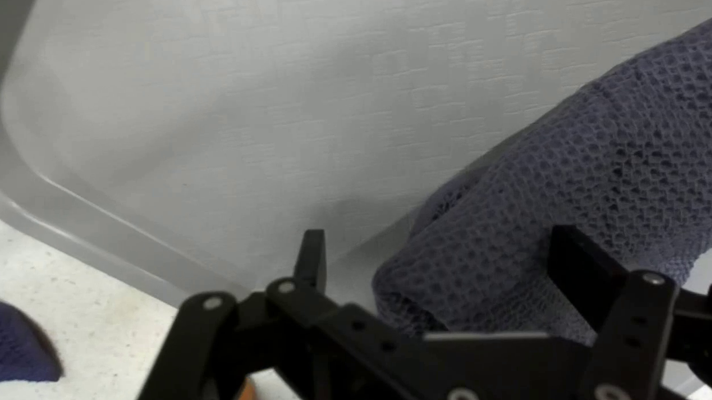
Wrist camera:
Q1. Does the spot at (136, 14) appear deeper in the image than the spot at (17, 345)? True or false?
A1. False

Q2. Report the depth value at the spot at (242, 207). Use centimetres.
A2. 20.6 centimeters

Q3. In the actual world, the spot at (376, 380) is how far from the spot at (672, 43) in centimetres?
A3. 18.4 centimeters

Q4. Is it the spot at (376, 380) or the spot at (227, 183) that's farther from the camera?
A4. The spot at (227, 183)

Q5. Depth to the spot at (200, 217), please. Use centimetres.
A5. 20.7 centimeters

